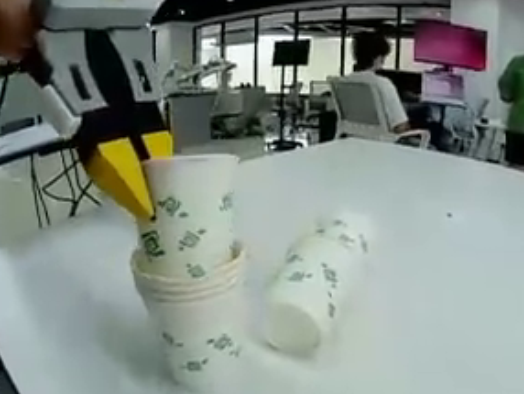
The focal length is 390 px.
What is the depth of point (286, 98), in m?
5.233
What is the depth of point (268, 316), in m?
0.294
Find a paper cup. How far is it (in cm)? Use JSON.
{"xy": [185, 240], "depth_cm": 20.9}
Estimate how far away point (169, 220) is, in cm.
20.4
